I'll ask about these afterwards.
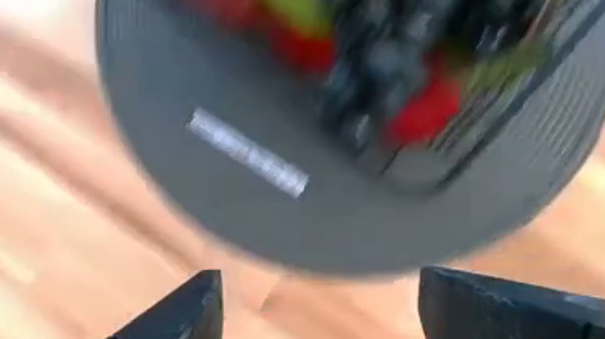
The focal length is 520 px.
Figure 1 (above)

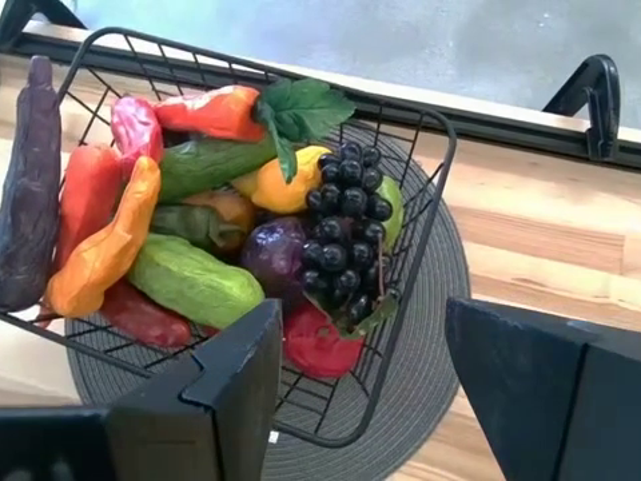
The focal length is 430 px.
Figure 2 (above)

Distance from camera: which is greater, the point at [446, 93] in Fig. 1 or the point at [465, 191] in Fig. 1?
the point at [465, 191] in Fig. 1

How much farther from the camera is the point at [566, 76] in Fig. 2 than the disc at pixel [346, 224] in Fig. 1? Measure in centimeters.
92.3 centimetres

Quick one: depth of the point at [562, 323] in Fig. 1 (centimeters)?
about 6.6 centimetres

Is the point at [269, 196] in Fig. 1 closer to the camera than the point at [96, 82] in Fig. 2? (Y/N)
Y

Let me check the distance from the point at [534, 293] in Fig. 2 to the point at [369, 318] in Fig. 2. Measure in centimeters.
about 18.6 centimetres

